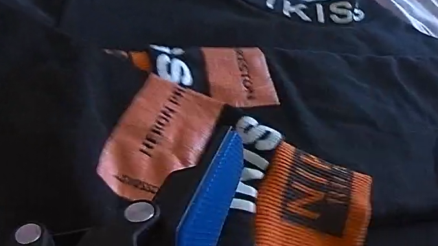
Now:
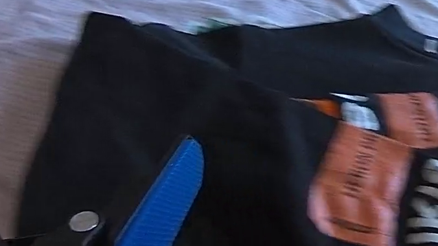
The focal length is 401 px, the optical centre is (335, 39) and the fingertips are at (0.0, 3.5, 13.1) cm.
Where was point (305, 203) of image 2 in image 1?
[96, 159]
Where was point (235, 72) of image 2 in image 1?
[54, 24]
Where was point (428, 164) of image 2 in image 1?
[241, 122]
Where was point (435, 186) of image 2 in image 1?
[245, 147]
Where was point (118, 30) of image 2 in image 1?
out of view
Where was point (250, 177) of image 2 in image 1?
[46, 129]
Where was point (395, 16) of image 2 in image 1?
out of view
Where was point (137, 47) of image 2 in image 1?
out of view
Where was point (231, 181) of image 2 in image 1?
[24, 133]
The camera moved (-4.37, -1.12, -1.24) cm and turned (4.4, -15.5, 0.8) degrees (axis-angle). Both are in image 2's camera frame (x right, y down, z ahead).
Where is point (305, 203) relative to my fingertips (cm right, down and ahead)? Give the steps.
In image 1: (96, 159)
Lens distortion: too large to triangulate
Depth ≈ 16.4 cm
Right of the camera ≈ -1.3 cm
Down from the camera ≈ 7.2 cm
Offset = (right, down, depth) − fingertips = (-1.3, 7.2, 16.4) − (0.0, 3.5, 13.1) = (-1.3, 3.7, 3.3) cm
Would closing now pinch that exact spot? no
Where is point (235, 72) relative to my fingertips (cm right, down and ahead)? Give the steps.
In image 1: (54, 24)
Lens distortion: too large to triangulate
Depth ≈ 22.1 cm
Right of the camera ≈ -5.7 cm
Down from the camera ≈ 1.9 cm
Offset = (right, down, depth) − fingertips = (-5.7, 1.9, 22.1) − (0.0, 3.5, 13.1) = (-5.7, -1.6, 9.0) cm
Would closing now pinch that exact spot? no
